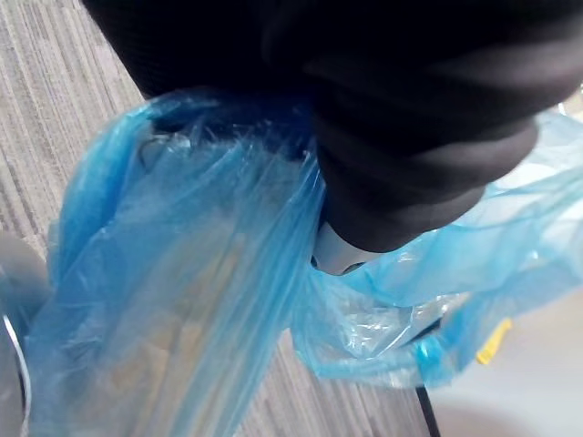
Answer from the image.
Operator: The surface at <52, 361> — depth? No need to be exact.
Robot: It's about 12 cm away.
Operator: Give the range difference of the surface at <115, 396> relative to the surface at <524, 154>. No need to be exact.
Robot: 7 cm more distance.
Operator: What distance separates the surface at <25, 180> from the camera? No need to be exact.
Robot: It's about 48 cm away.
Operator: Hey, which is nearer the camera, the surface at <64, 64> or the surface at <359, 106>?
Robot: The surface at <359, 106> is nearer.
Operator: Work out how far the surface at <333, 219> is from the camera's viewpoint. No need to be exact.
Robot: Maybe 7 cm.
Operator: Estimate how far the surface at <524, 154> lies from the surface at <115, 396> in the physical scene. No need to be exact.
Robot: Estimated: 17 cm.
